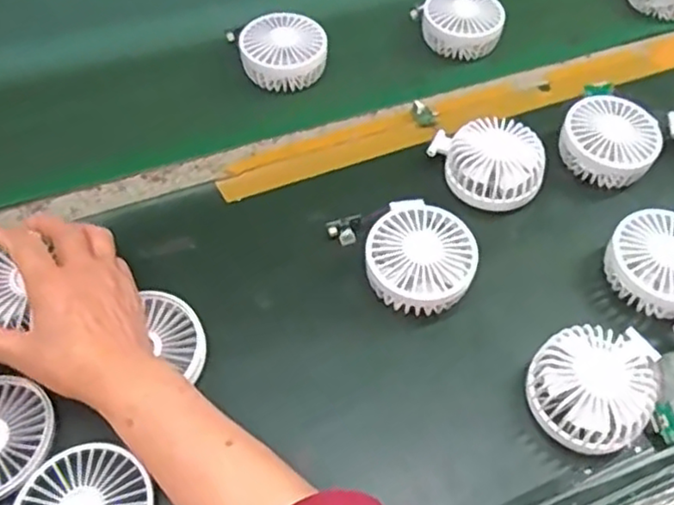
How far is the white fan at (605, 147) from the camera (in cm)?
63.6
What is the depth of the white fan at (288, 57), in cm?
70.0
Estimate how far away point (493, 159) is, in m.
0.59
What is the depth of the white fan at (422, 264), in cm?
54.9
